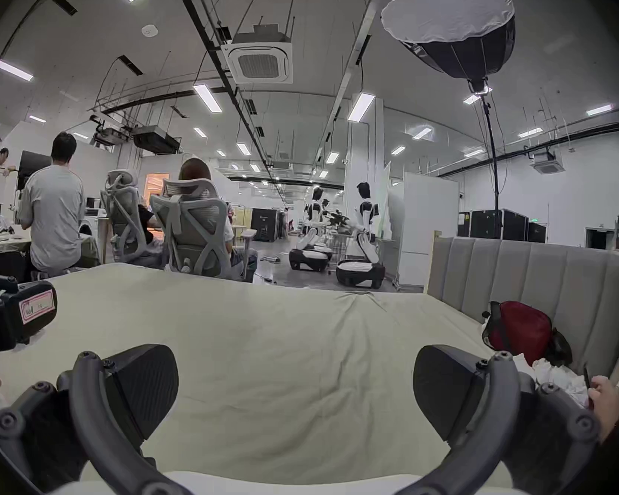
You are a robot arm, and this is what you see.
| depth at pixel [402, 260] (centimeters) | 302.5 |
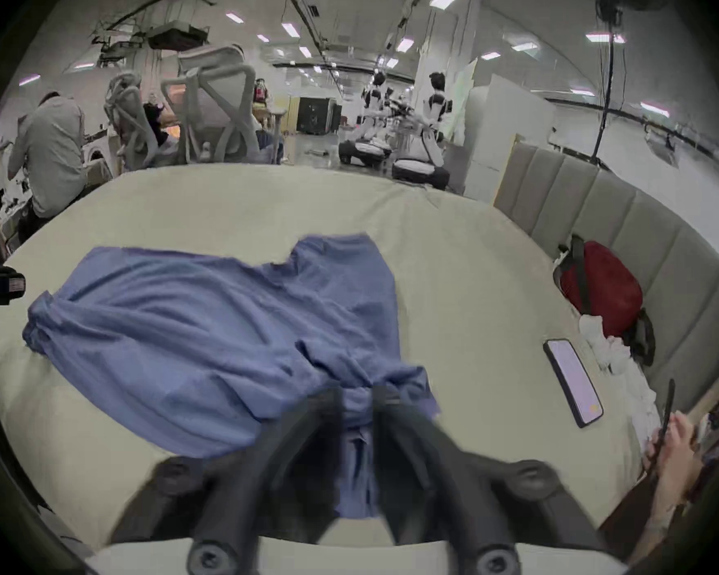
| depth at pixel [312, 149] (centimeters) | 400.3 |
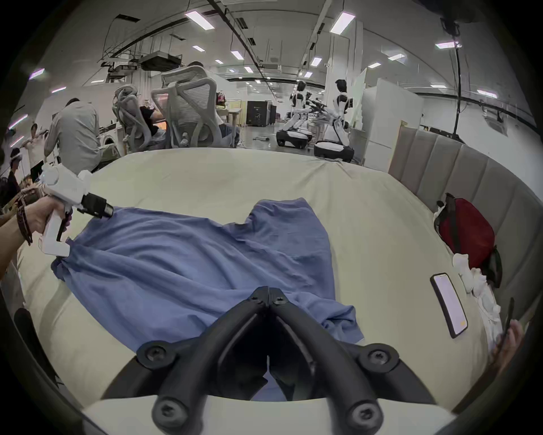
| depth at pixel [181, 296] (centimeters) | 18.2 |
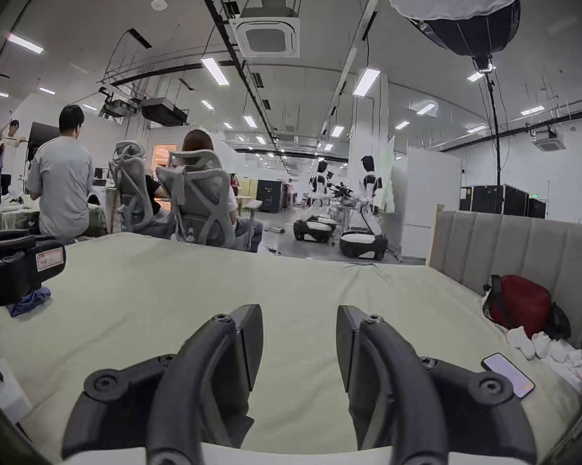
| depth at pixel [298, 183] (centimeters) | 810.6 |
